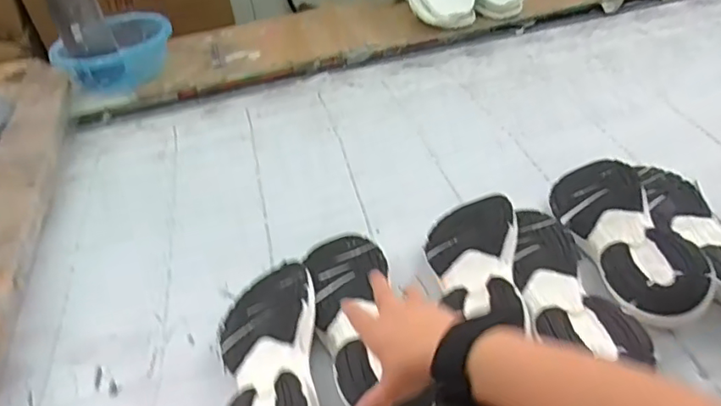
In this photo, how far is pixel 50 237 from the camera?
2.575 feet

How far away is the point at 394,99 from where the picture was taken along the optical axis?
3.201 ft

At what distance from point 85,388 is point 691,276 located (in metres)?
0.613

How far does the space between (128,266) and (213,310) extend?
154 millimetres

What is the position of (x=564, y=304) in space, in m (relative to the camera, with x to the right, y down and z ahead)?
(0.200, 0.100, 0.556)

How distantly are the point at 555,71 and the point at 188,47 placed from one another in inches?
27.85

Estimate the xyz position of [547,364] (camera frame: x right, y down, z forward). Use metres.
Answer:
(0.109, 0.094, 0.330)

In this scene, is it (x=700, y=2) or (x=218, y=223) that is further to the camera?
(x=700, y=2)

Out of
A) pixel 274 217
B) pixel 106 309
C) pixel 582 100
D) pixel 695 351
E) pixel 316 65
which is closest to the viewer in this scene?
pixel 695 351

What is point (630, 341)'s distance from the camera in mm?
500

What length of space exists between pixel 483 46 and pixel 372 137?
1.180ft

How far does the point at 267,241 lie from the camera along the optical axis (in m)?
0.737

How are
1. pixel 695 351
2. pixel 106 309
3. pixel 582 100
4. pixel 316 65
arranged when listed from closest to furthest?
pixel 695 351, pixel 106 309, pixel 582 100, pixel 316 65

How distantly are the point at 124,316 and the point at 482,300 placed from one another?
1.338 ft

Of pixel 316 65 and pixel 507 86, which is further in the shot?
pixel 316 65

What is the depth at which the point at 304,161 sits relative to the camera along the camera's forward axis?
850mm

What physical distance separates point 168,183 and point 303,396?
0.490 metres

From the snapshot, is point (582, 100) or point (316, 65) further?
point (316, 65)

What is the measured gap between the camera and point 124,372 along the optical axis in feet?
1.994

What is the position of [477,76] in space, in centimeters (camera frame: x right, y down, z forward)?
(20.3, -21.8, 98.7)

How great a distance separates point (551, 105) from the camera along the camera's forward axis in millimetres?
902

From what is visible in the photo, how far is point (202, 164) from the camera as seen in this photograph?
35.09 inches

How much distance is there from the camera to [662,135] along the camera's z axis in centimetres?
81.9
